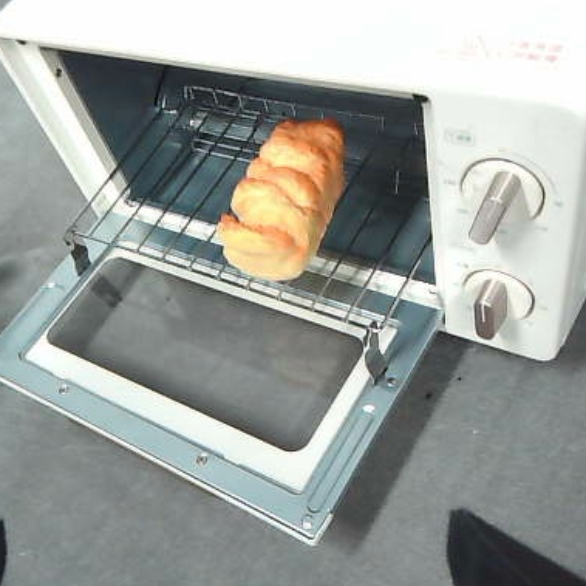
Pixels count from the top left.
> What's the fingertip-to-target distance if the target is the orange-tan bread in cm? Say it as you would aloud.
thirty-one centimetres
